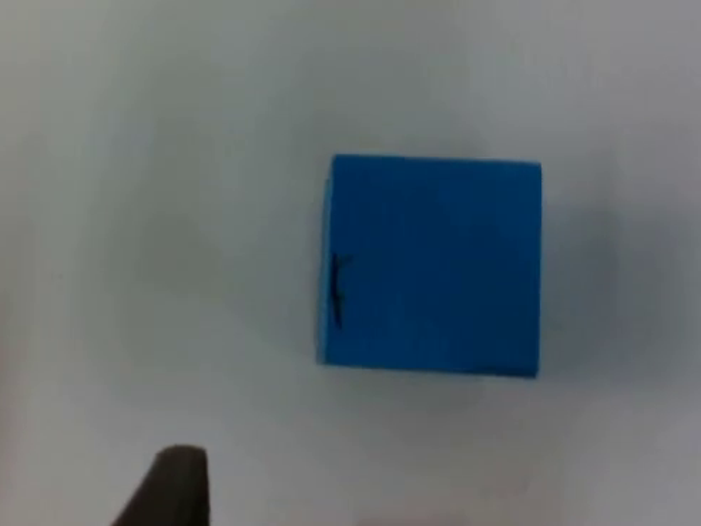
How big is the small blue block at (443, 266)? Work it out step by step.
True size ≈ 5.2 cm
Edge pixels: (322, 261), (539, 270)
Apparent size = √((539 - 322)² + (270 - 261)²) = 217 px
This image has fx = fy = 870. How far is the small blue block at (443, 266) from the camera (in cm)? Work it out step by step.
Depth = focal length · true size / apparent size = 870 · 5.2 / 217 = 20.8 cm
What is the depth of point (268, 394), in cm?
26.4
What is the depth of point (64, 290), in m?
0.27
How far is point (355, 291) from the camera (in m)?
0.21
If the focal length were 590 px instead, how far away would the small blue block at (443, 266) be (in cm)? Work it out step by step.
Depth = focal length · true size / apparent size = 590 · 5.2 / 217 = 14.1 cm
